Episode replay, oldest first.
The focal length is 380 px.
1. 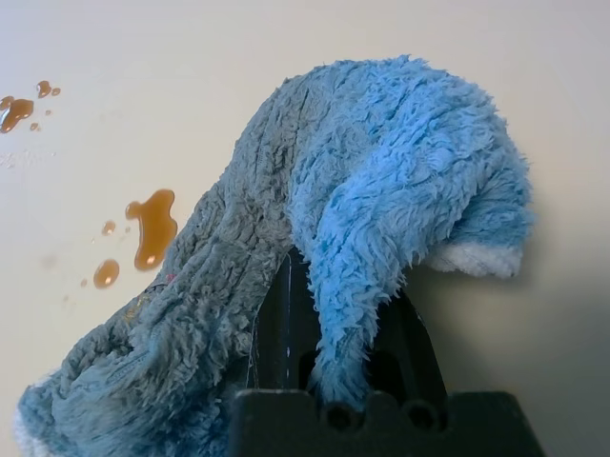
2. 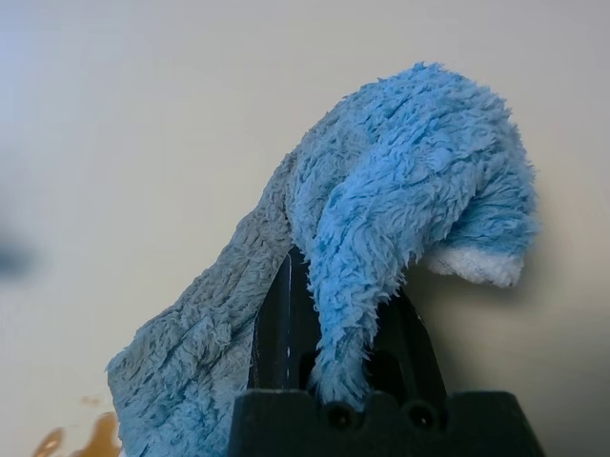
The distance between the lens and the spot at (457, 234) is 9.7 cm.
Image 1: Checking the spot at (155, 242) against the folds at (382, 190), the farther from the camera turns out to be the spot at (155, 242).
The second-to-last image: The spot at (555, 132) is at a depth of 12.9 cm.
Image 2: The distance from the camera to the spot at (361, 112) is 9.9 cm.
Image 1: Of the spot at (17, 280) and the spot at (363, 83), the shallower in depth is the spot at (363, 83).
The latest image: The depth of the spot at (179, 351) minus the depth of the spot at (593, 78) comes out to -3.9 cm.
